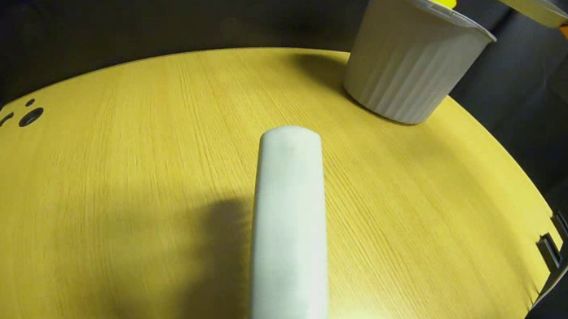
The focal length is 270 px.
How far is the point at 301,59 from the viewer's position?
45.2 cm

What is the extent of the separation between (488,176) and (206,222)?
423mm

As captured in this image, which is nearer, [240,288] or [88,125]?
[240,288]

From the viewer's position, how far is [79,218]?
7.09 inches

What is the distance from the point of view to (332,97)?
1.228ft

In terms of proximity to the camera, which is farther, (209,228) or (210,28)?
(210,28)

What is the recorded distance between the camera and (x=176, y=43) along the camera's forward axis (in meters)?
0.381

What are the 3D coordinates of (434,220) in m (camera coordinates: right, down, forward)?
(0.167, 0.069, 0.245)

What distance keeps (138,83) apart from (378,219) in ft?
1.246

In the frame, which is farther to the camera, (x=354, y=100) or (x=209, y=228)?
(x=354, y=100)

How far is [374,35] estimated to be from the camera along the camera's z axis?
0.288m

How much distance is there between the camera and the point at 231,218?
0.686ft

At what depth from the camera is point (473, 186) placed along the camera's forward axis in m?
0.303

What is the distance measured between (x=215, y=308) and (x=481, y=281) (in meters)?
0.280

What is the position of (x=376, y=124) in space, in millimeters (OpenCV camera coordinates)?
(127, -60, 347)

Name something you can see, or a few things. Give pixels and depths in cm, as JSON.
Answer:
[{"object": "white broom", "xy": [290, 255], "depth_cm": 10.3}, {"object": "wooden table", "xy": [105, 239], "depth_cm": 17.3}, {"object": "white ribbed garbage bin", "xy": [412, 59], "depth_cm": 27.6}]

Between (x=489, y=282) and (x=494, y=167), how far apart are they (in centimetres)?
25.8

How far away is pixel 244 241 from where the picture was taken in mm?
197
